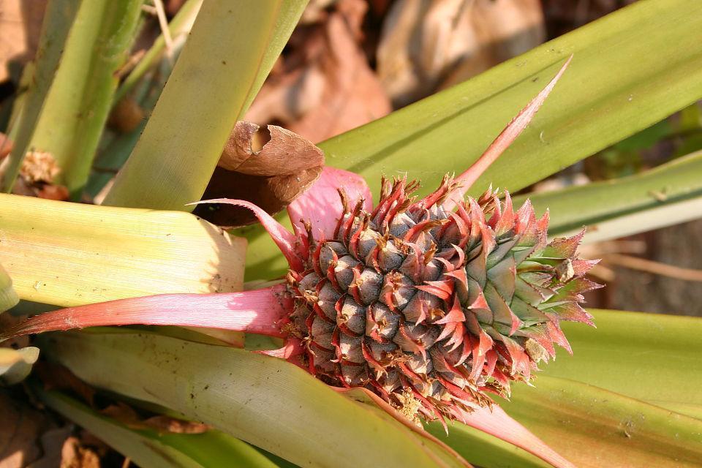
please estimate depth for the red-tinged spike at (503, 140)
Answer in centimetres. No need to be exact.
37 centimetres.
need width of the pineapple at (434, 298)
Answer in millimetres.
94 millimetres.
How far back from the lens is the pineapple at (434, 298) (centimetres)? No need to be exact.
35 centimetres.
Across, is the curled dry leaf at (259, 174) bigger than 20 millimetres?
Yep.
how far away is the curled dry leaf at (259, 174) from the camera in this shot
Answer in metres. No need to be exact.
0.39 metres.
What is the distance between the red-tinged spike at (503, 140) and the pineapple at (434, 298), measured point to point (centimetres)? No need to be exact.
8 centimetres.
